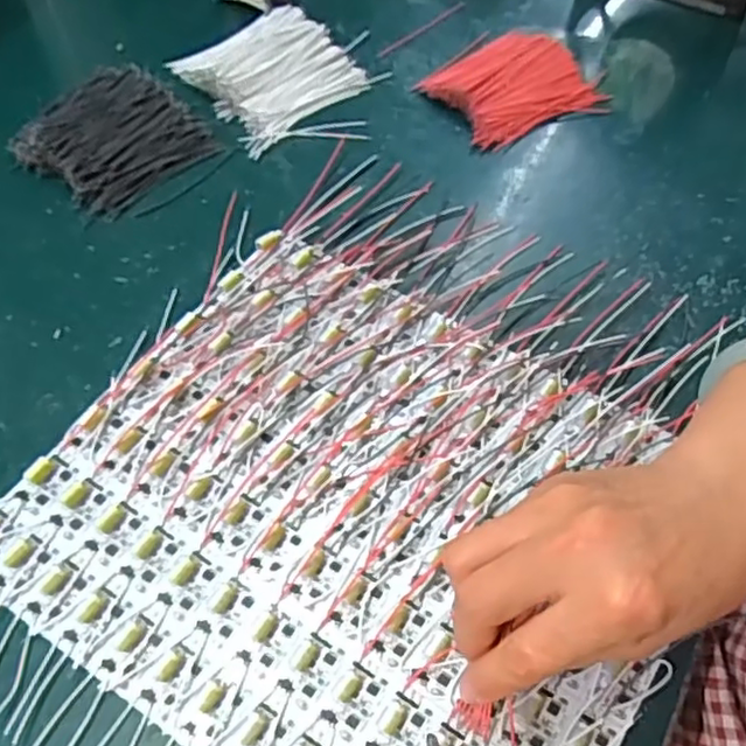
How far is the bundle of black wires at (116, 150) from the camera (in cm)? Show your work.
Opposite edges: (40, 176), (167, 86)
True size ≈ 9.5 cm
Apparent size = √((167 - 40)² + (176 - 86)²) = 156 px
Focal length ≈ 730 px
Depth = focal length × true size / apparent size = 730 × 9.5 / 156 = 44.5 cm
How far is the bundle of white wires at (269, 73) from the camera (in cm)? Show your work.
Opposite edges: (168, 65), (371, 84)
True size ≈ 13.3 cm
Apparent size = √((371 - 168)² + (84 - 65)²) = 204 px
Depth = focal length × true size / apparent size = 730 × 13.3 / 204 = 47.6 cm
